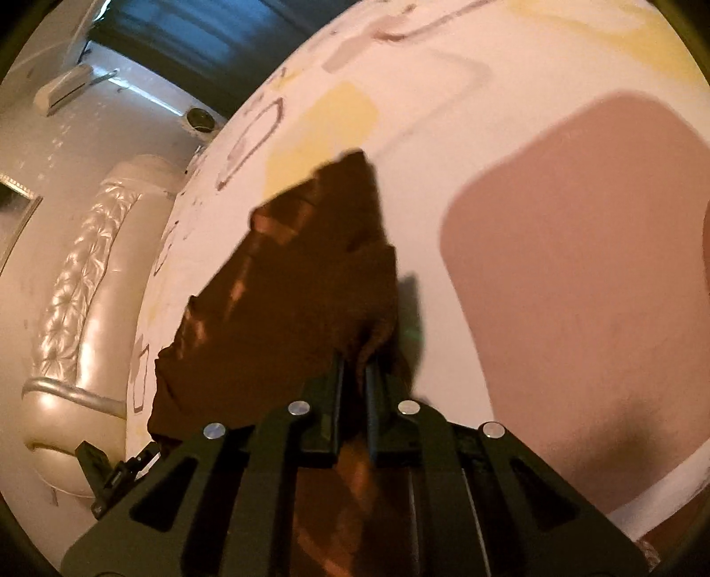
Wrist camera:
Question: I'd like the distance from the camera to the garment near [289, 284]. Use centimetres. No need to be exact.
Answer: Around 20 cm.

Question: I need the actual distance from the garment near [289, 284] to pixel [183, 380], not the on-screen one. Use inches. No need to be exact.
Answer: My estimate is 8 in.

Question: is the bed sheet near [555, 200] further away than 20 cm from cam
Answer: No.

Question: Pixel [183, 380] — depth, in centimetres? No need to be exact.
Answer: Somewhere near 27 cm.

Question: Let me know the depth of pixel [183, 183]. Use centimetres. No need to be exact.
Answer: Roughly 145 cm.

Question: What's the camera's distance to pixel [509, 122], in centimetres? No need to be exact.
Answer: Approximately 12 cm.

